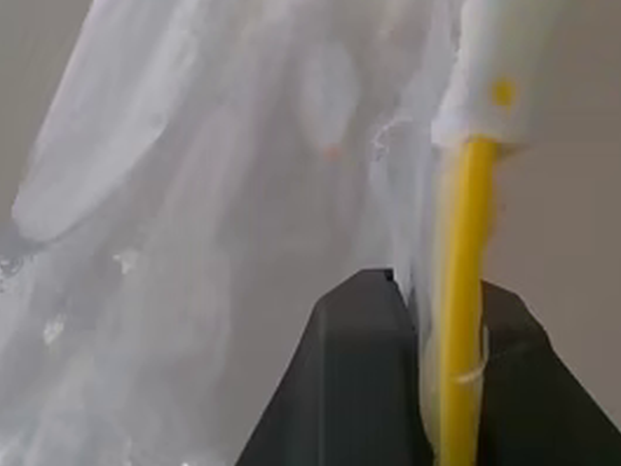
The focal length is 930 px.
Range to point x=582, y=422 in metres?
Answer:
0.067 meters
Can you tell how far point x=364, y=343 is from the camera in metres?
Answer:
0.072 meters
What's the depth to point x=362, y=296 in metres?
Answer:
0.078 meters
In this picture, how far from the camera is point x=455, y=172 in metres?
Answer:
0.070 meters
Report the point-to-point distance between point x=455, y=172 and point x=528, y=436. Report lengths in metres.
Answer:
0.020 meters
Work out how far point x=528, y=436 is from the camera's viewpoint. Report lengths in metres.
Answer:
0.065 meters
